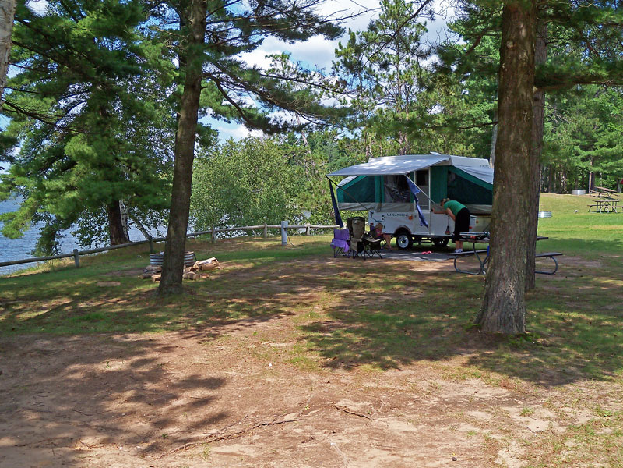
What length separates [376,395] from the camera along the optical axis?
4945 mm

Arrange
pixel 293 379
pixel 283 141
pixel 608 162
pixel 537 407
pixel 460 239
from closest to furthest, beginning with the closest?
1. pixel 537 407
2. pixel 293 379
3. pixel 460 239
4. pixel 283 141
5. pixel 608 162

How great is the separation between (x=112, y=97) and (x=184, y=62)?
156 centimetres

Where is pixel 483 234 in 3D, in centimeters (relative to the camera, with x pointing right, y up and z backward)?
(384, -1, -1276)

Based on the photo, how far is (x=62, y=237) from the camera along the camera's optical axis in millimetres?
22844

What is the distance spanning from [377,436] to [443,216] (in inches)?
427

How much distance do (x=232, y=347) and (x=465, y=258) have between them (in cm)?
858

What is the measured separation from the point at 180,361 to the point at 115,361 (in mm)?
694

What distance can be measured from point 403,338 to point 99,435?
3626mm

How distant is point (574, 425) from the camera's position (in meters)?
4.23

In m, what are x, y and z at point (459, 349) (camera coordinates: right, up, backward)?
(1.62, -1.26, -6.26)

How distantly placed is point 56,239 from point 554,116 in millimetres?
32726

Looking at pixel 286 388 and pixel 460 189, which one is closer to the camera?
pixel 286 388

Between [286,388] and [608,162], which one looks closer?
[286,388]

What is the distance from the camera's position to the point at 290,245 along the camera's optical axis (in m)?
17.8

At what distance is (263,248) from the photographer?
1744 cm

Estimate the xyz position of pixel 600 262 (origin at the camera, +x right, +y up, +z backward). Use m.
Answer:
(6.09, -0.60, -12.06)

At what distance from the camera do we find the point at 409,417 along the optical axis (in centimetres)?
446

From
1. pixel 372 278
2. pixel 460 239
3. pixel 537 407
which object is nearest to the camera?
pixel 537 407

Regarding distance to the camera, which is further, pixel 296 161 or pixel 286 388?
pixel 296 161

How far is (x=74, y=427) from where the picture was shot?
14.4ft

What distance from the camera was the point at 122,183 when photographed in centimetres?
1577

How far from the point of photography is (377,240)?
553 inches
